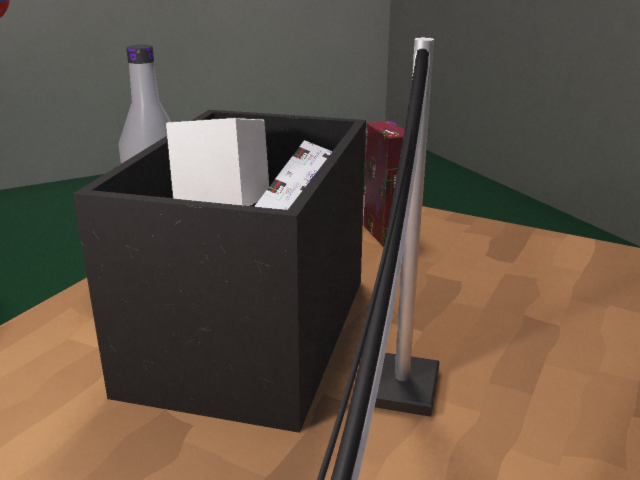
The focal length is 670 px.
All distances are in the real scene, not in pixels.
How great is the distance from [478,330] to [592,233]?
267.7 cm

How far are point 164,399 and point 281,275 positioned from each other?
0.20 metres

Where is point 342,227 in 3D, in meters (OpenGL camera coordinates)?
(0.024, 0.014, -0.719)

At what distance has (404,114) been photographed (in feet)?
14.91

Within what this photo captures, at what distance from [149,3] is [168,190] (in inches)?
131.91

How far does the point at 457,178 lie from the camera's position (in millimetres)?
3903

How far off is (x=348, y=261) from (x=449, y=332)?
144 millimetres

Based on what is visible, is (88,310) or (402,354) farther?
(88,310)

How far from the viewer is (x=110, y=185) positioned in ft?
2.00

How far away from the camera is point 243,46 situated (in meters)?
4.07

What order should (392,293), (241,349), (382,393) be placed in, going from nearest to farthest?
1. (392,293)
2. (241,349)
3. (382,393)

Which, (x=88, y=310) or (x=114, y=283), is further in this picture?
(x=88, y=310)

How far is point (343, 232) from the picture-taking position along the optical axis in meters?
0.73

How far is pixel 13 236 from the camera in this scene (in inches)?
124.64

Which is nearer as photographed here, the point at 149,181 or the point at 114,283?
the point at 114,283

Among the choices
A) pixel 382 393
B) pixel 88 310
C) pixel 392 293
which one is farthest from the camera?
pixel 88 310

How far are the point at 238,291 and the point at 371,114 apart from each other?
4.25 meters

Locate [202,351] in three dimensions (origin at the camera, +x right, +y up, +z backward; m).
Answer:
(-0.108, -0.102, -0.610)

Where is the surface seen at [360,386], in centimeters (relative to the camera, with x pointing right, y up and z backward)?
(2.5, -8.9, -40.4)

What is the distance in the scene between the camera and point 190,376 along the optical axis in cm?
62.6

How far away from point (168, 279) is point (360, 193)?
0.990ft

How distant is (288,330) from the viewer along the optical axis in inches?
22.69

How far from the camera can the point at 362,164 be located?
80.0cm
